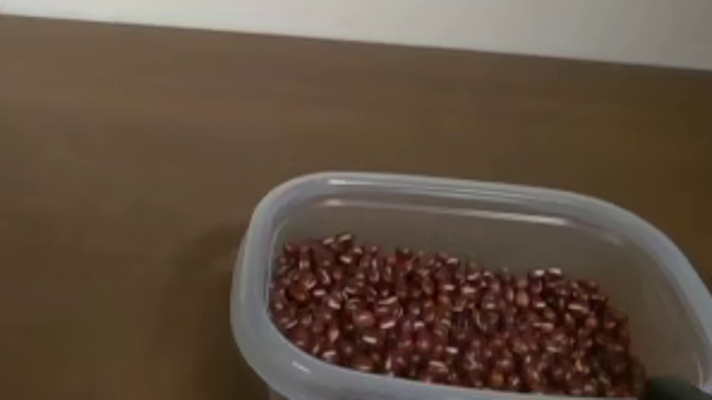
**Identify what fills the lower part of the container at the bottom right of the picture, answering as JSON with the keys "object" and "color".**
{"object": "small dried beans", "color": "dark red"}

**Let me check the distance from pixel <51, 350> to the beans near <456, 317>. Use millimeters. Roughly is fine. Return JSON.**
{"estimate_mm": 165}

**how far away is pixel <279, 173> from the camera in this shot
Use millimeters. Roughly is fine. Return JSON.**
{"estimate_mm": 450}

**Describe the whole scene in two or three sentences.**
A clear plastic container with rounded corners sits on a brown surface, partly filled with small dark red beans. A pale, whitish area runs along the top of the picture behind the surface. Part of a dark object shows at the lower right edge.

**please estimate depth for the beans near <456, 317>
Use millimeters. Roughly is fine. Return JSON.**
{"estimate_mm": 293}

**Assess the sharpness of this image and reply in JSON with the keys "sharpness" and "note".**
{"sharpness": "somewhat soft", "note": "The picture is slightly blurry, with fine detail smoothed out."}

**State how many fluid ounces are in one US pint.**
16 fluid ounces

